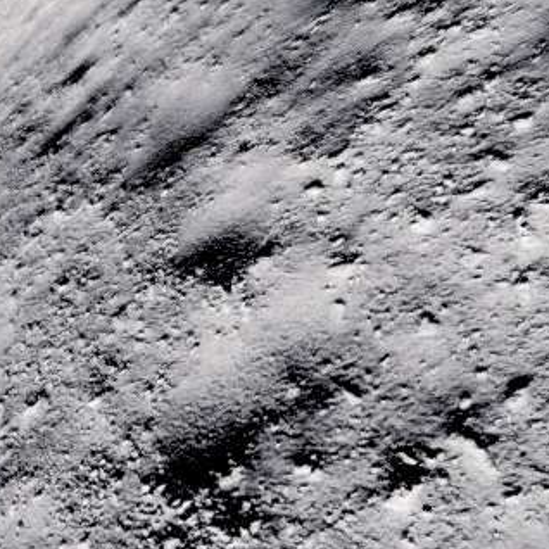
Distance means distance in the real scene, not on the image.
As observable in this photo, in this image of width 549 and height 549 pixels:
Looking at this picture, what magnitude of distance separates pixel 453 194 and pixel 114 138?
118 inches

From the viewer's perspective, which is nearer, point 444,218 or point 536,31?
point 444,218

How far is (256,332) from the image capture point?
247 centimetres

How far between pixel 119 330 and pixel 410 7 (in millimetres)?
2345

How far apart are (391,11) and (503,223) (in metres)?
1.63

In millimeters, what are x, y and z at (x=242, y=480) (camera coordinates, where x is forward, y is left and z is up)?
(2125, 128, -808)

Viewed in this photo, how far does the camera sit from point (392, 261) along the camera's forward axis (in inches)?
88.4

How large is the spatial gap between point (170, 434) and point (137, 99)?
3.03m

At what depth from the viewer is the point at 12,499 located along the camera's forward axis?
287cm

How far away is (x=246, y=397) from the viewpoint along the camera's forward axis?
2.32 m

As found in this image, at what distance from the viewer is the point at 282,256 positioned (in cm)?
262

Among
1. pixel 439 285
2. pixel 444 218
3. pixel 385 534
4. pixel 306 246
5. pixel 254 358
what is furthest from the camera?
pixel 306 246

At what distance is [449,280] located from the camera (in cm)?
206

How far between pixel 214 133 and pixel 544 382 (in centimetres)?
250

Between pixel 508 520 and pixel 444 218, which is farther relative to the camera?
pixel 444 218

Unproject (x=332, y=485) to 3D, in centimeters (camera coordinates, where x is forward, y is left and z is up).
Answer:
(191, -20, -74)

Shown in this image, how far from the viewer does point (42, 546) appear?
2.57 metres

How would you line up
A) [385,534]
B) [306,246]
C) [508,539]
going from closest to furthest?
[508,539] → [385,534] → [306,246]

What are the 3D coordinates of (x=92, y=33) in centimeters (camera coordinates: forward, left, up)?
(630, 208, 272)

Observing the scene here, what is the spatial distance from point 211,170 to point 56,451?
1.81m

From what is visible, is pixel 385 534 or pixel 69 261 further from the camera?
pixel 69 261

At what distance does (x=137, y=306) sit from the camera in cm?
309

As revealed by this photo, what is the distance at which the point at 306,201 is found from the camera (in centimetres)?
272
